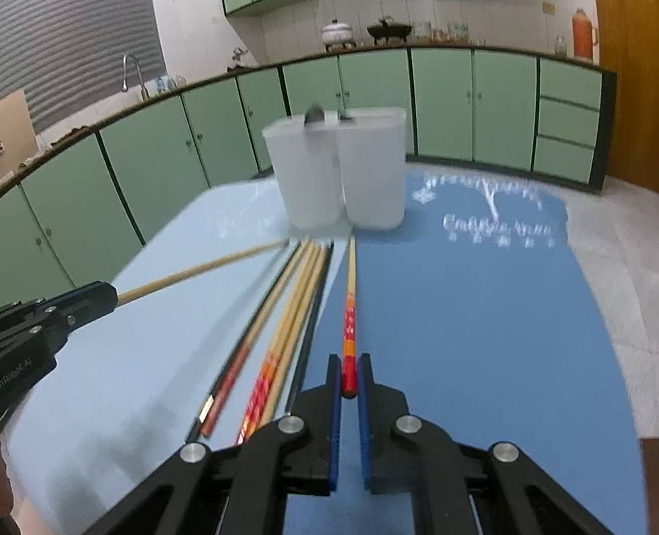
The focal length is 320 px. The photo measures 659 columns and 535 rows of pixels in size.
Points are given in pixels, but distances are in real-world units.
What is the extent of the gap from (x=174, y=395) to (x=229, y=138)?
1808mm

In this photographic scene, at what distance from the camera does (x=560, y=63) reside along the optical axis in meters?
1.031

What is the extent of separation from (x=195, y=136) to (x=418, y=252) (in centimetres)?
160.3

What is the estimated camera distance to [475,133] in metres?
1.573

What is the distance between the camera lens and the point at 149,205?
1386 millimetres

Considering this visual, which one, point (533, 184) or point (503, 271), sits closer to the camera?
point (503, 271)

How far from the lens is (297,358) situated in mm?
222

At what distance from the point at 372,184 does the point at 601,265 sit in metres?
1.194

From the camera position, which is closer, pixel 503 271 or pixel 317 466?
pixel 317 466

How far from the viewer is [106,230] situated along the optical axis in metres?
1.212

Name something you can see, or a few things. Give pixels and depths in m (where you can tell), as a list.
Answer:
- blue tablecloth (475, 322): 0.223 m
- red-patterned chopstick (350, 306)

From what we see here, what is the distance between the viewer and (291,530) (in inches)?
5.00

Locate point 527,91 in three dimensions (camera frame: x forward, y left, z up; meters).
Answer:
(1.246, -1.040, 0.981)

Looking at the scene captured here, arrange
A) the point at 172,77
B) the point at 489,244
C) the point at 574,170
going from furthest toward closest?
the point at 172,77 > the point at 574,170 > the point at 489,244

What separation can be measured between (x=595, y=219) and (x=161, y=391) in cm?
178.1

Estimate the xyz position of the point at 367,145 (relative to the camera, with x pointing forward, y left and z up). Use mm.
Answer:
(291, -36, 120)

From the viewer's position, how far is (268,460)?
0.187ft

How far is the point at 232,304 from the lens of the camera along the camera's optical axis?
288 mm
